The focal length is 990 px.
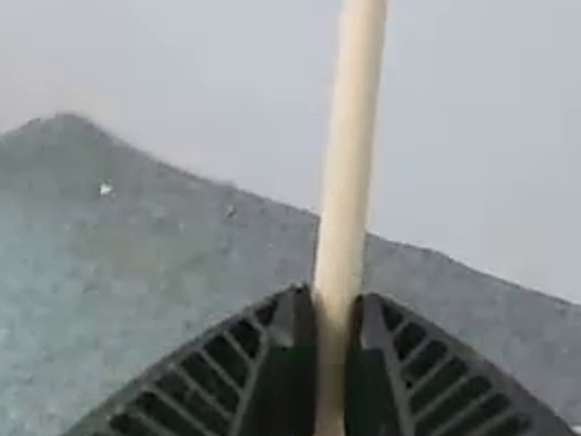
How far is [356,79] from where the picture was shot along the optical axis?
13.7 cm

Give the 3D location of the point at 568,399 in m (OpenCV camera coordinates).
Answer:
(0.144, 0.094, 0.521)

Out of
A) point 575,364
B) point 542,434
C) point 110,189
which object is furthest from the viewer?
point 110,189

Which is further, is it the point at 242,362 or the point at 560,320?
the point at 560,320

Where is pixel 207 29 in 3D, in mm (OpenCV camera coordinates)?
(-56, -126, 664)

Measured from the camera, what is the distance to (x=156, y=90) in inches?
28.85

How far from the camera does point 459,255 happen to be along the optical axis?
63.2cm

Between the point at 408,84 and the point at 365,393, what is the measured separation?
1.592ft

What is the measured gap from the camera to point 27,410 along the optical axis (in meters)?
0.574

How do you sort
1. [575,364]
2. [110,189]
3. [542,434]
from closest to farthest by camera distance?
[542,434] → [575,364] → [110,189]

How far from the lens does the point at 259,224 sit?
26.66 inches

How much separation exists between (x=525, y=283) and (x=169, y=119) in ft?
0.960

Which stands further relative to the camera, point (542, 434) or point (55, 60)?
point (55, 60)

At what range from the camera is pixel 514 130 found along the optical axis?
56.4 cm

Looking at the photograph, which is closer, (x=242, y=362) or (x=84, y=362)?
(x=242, y=362)

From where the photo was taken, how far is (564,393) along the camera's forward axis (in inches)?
20.64

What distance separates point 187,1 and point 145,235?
159 mm

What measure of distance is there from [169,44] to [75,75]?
0.120 meters

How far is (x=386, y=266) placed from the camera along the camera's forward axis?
0.636 meters

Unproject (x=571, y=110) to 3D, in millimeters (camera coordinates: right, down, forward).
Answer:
(153, -58, 532)

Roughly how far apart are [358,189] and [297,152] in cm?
54.6

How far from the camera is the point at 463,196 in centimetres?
61.4

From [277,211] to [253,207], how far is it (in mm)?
17
